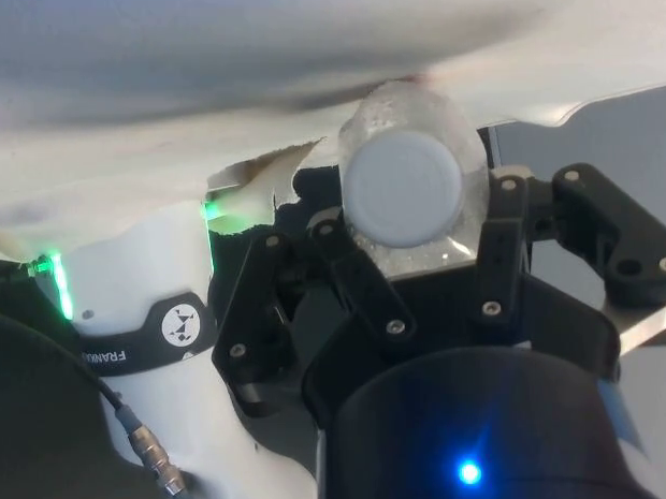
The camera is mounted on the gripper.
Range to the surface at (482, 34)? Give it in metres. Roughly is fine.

The surface at (482, 34) appears at a camera distance of 0.18 m.

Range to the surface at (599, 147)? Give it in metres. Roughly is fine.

The surface at (599, 147) appears at a camera distance of 1.25 m.

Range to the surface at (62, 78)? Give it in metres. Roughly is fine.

The surface at (62, 78) appears at a camera distance of 0.14 m.

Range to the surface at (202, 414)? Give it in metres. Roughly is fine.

The surface at (202, 414) appears at a camera distance of 0.58 m.

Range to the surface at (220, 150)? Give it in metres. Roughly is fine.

The surface at (220, 150) appears at a camera distance of 0.38 m.

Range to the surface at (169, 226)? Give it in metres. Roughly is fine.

The surface at (169, 226) appears at a camera distance of 0.56 m.

